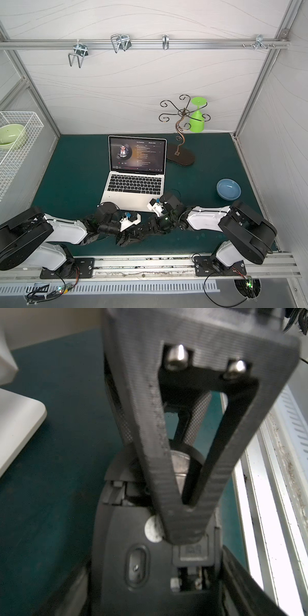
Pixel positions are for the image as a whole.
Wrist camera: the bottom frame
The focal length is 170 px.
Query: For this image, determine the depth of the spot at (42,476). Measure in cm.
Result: around 12.4 cm
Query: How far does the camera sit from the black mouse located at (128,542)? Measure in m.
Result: around 0.071 m
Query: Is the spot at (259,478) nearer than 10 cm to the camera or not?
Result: no
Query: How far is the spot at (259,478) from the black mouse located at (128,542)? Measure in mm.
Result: around 156 mm
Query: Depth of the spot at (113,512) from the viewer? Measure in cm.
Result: around 7.3 cm
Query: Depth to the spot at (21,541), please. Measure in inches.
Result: around 4.1 in
